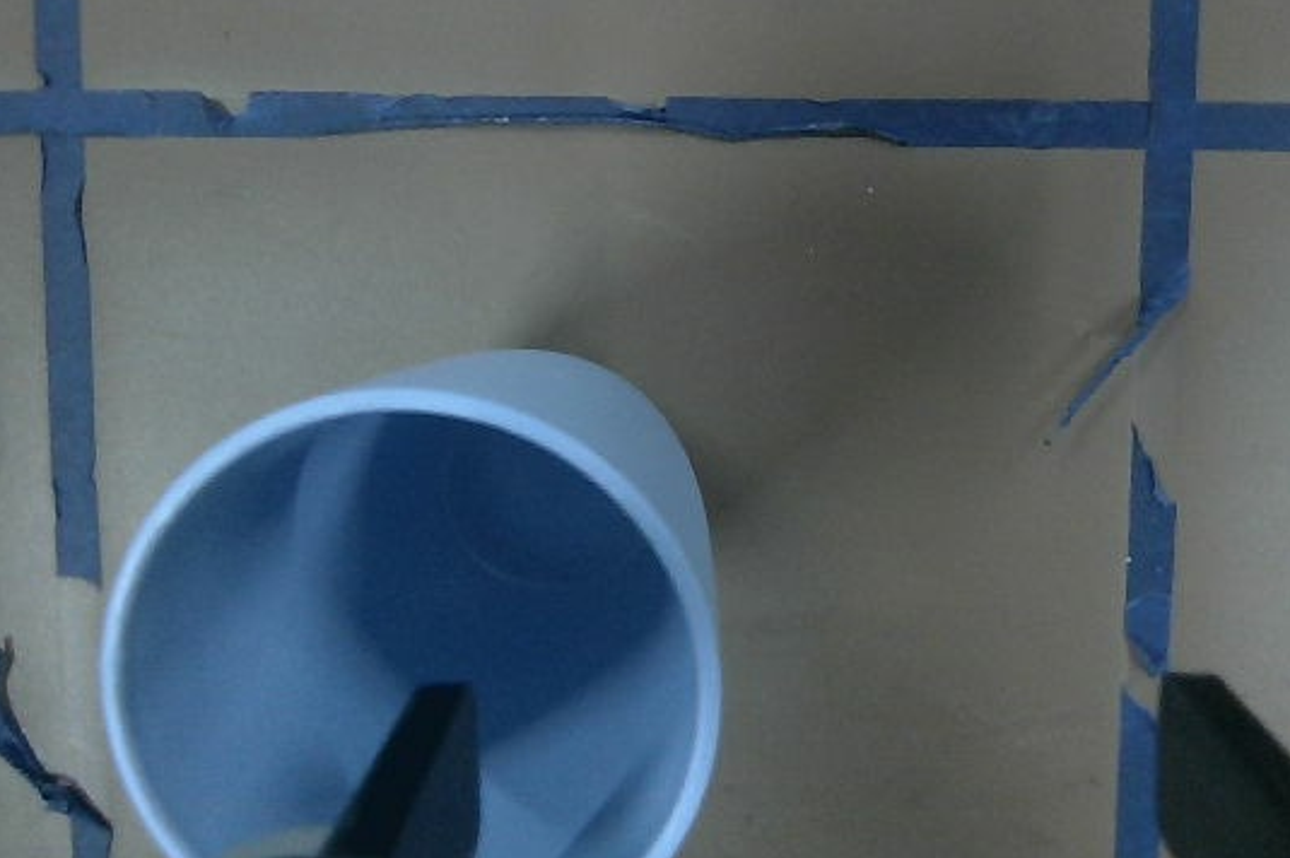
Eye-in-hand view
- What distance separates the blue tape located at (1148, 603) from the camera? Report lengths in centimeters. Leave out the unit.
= 24.0
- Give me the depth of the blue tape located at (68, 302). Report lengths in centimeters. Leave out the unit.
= 24.0
